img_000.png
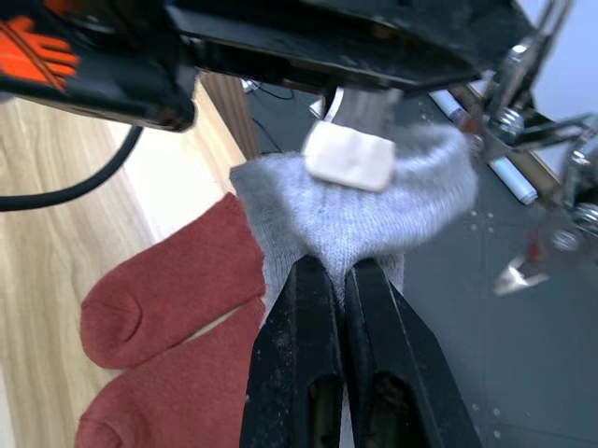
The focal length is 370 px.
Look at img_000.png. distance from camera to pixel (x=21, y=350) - 27.2 cm
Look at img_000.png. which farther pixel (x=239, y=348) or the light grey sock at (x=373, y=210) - pixel (x=239, y=348)
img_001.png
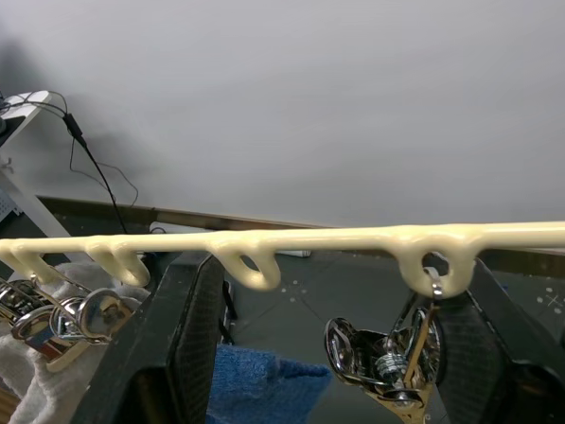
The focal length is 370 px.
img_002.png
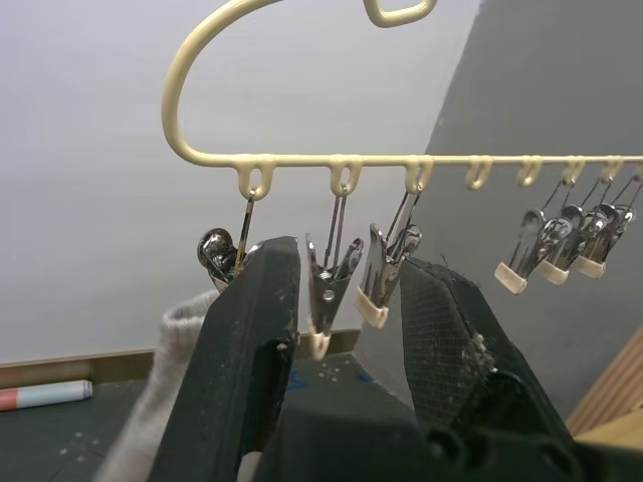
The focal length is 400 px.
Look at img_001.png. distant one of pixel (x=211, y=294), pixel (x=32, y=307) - pixel (x=32, y=307)
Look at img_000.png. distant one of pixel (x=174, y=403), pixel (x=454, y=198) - pixel (x=174, y=403)
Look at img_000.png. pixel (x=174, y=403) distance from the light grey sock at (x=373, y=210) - 22.1 cm
